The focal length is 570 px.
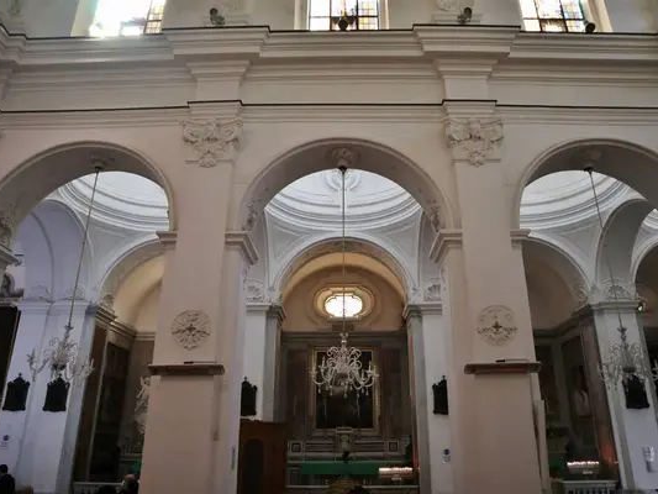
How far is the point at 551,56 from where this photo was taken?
7.86 m

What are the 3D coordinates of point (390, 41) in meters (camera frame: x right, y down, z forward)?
(0.86, -2.88, 7.91)

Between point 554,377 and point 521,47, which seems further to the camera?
point 554,377

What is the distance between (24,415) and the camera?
37.1ft

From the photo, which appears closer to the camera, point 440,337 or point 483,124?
point 483,124

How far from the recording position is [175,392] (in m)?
6.51

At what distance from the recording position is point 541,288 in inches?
592

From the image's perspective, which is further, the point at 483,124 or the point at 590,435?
the point at 590,435

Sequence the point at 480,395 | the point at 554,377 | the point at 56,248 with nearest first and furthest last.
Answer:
the point at 480,395
the point at 56,248
the point at 554,377

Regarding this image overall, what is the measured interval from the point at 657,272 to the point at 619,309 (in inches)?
169

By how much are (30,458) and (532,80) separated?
37.0 ft

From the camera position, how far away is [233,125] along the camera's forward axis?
7.61 meters

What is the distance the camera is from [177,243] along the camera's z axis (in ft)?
23.3

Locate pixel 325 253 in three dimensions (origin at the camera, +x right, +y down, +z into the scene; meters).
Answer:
(-0.09, 0.18, 14.71)

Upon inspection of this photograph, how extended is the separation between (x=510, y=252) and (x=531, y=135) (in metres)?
1.81

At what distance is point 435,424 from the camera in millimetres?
11455

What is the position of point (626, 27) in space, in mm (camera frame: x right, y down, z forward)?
(4526, -3333, 8546)

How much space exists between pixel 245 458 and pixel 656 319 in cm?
1101

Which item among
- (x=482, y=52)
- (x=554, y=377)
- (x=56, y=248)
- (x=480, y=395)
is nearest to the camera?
(x=480, y=395)

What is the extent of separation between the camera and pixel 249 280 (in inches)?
523

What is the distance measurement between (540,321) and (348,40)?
33.2ft

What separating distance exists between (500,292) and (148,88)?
18.3 feet

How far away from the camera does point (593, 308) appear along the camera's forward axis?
11.8 m
